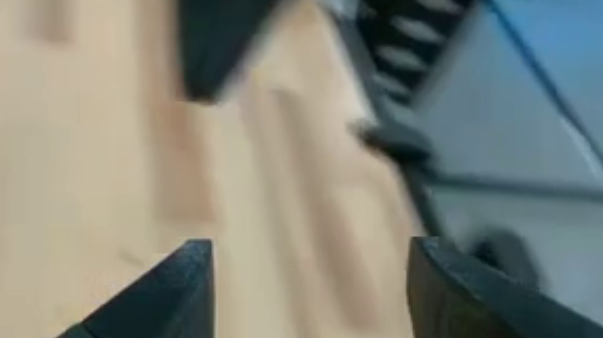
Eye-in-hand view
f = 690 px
From this vantage point, how far off is the spot at pixel (161, 290)?
(A) 5.6 cm
(B) 12.2 cm
(C) 8.3 cm
-> C
Between the spot at pixel (415, 7) and the spot at pixel (159, 60), which is nearer the lens?
(A) the spot at pixel (159, 60)
(B) the spot at pixel (415, 7)
-> A
What's the distance from my viewpoint to the spot at pixel (104, 218)?
(A) 83.5 cm
(B) 180.8 cm
(C) 38.5 cm
-> C
Depth reading at the spot at pixel (578, 87)?
(A) 257.9 cm
(B) 476.4 cm
(C) 139.6 cm
-> A
Tell me if the spot at pixel (329, 222) is nearer to the camera than 29 cm.
(A) No
(B) Yes
-> A
